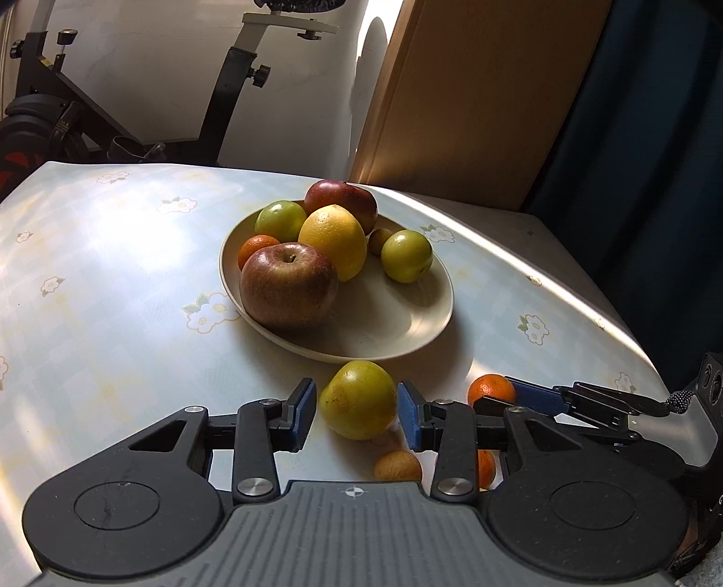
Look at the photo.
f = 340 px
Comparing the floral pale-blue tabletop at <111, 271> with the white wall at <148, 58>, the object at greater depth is the white wall.
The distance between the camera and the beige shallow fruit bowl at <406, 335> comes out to 26.3 cm.
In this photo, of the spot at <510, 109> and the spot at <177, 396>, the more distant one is the spot at <510, 109>.
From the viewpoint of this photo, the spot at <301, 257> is 21.1 cm away.
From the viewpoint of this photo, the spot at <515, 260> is 41.8 cm away.
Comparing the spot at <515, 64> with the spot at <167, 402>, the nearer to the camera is the spot at <167, 402>.
